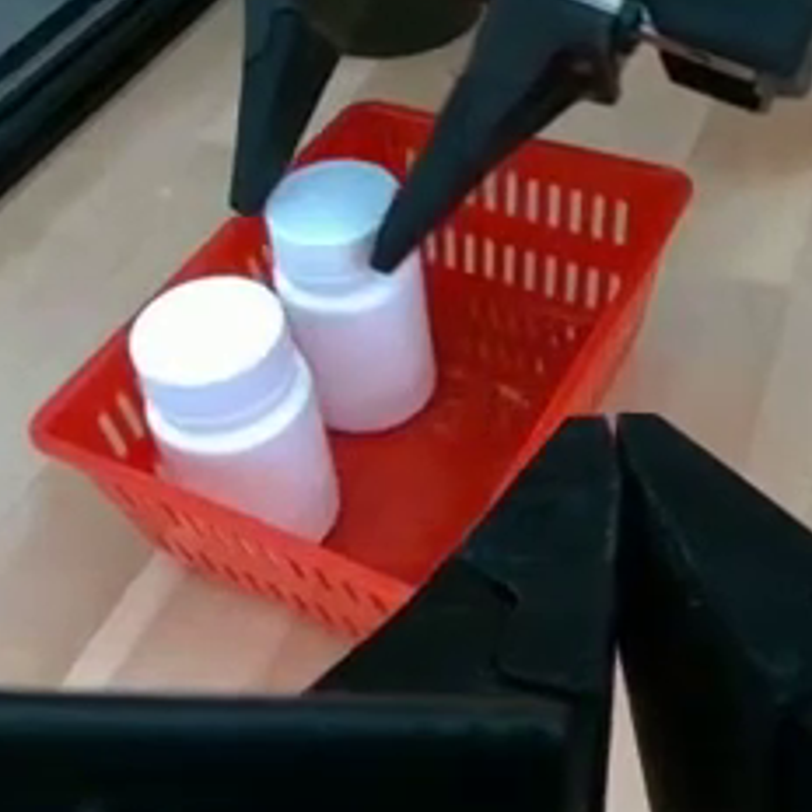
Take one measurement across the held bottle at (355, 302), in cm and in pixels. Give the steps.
Physical span ≈ 7.6 cm
Endpoints: (313, 162), (392, 423)
Span in the image = √((392 - 313)² + (423 - 162)²) = 273 px
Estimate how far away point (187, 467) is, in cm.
26.3
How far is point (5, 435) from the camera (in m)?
0.333
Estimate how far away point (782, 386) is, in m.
0.331
